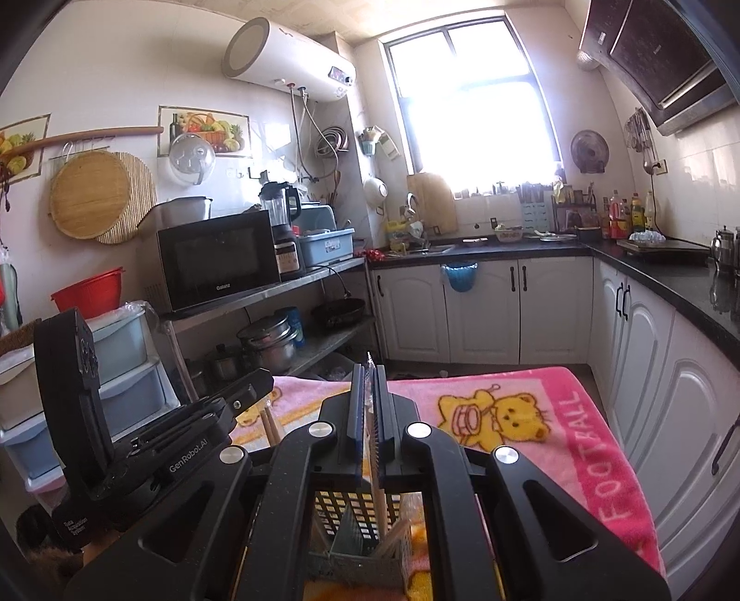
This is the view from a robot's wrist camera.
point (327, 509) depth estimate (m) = 0.25
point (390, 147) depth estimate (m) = 1.91
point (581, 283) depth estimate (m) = 1.11
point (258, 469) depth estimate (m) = 0.07
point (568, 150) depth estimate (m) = 1.30
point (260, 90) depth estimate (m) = 1.33
